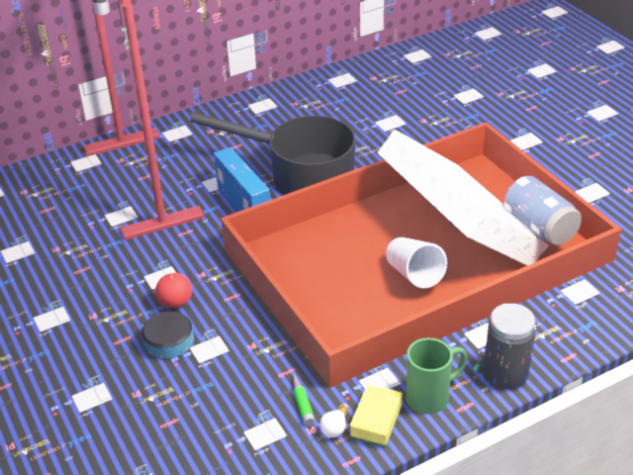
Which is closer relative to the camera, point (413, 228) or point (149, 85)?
point (413, 228)

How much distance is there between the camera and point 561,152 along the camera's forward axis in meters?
2.111

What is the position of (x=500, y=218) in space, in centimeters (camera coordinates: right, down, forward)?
(31.4, -3.3, 172.4)

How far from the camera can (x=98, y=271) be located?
6.127 feet

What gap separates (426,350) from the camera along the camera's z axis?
5.219 feet

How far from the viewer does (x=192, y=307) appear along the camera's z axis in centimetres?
178.8

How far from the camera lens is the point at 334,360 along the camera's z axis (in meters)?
1.601

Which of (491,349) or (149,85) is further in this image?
(149,85)

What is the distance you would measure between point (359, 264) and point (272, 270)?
0.160 m

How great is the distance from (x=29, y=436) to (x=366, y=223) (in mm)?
740

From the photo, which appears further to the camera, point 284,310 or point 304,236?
point 304,236

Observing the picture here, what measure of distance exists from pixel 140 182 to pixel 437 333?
72.8cm

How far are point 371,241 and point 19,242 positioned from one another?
26.46 inches

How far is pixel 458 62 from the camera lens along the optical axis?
2.400 metres

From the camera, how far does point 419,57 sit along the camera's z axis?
2.422 m

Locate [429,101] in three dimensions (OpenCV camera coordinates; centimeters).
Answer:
(25.4, -30.5, 227.5)

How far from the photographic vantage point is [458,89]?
7.578ft

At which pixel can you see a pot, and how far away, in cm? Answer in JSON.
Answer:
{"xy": [299, 147], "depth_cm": 211.1}

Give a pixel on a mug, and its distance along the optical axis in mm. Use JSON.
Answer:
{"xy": [432, 383], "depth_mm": 1542}
